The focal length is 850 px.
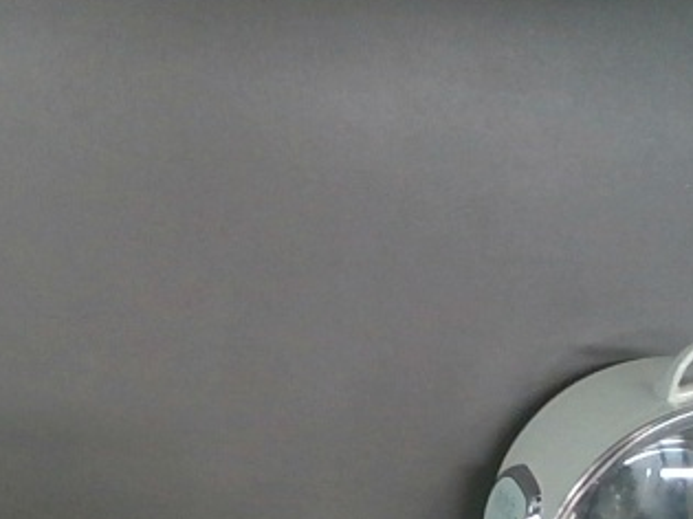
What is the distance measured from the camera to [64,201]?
0.60 meters

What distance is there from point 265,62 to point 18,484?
362 mm

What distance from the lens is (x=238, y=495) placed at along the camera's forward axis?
24.79 inches

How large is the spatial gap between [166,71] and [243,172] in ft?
0.29

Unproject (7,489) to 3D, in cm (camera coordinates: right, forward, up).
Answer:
(-25.8, 61.5, -17.5)

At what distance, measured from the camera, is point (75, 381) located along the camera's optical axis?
613 millimetres

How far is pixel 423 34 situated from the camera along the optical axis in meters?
0.61

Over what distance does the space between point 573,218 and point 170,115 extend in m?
0.30

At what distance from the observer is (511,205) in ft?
2.06

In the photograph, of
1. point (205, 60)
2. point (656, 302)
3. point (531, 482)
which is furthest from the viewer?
point (656, 302)

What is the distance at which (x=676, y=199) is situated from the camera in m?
0.64

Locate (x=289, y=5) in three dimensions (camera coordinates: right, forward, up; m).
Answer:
(-0.041, 0.606, 0.175)

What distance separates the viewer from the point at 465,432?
64.0 centimetres

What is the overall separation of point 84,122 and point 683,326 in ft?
1.50

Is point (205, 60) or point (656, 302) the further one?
point (656, 302)

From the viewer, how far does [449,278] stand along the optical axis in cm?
62.9

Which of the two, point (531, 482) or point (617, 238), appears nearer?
point (531, 482)

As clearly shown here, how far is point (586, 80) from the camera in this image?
0.63m

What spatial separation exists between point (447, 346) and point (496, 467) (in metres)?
0.10

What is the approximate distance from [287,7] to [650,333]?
352 millimetres

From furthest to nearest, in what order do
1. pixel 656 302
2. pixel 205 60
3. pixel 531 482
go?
1. pixel 656 302
2. pixel 205 60
3. pixel 531 482

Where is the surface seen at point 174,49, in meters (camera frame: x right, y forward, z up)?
(-0.121, 0.601, 0.146)
